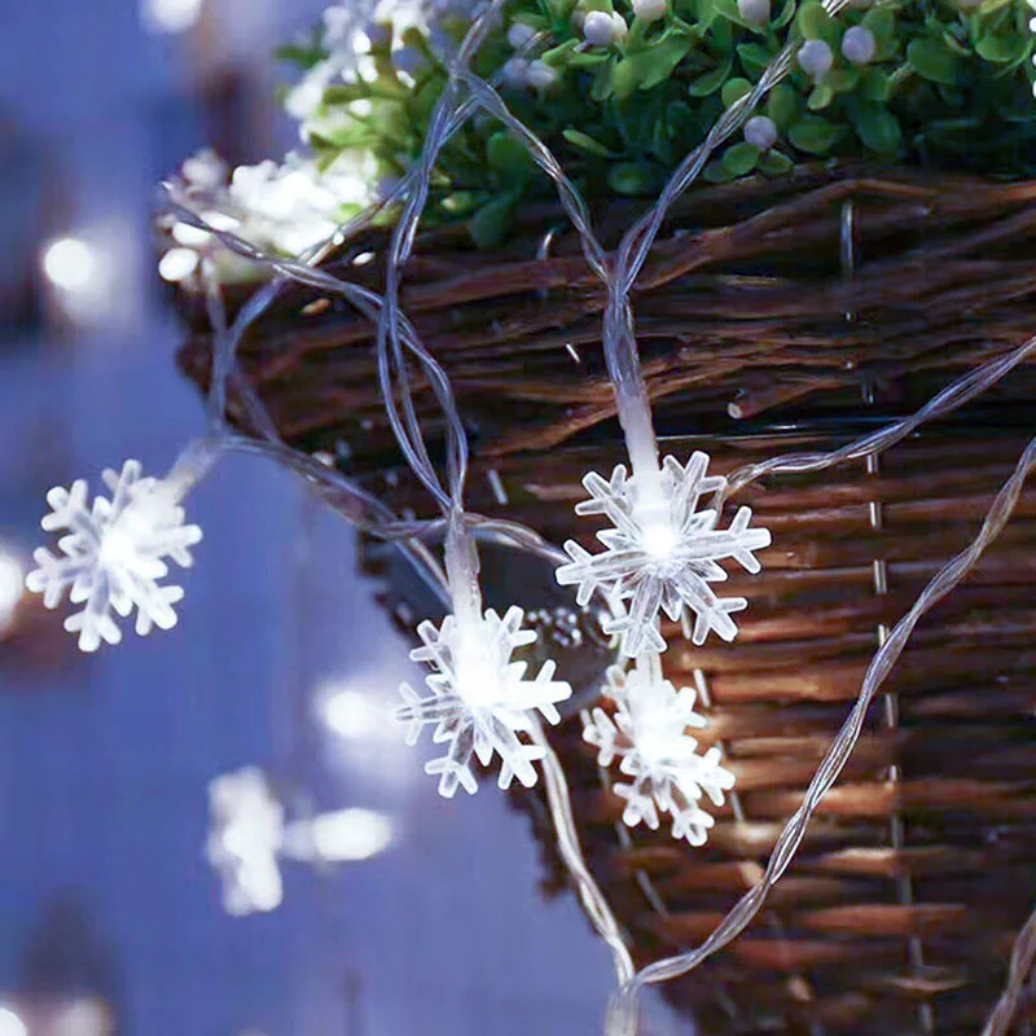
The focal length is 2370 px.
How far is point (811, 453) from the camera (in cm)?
47.6
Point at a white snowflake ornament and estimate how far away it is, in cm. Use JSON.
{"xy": [661, 553], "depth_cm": 44.2}
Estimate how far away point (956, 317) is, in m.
0.458
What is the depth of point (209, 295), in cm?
53.1
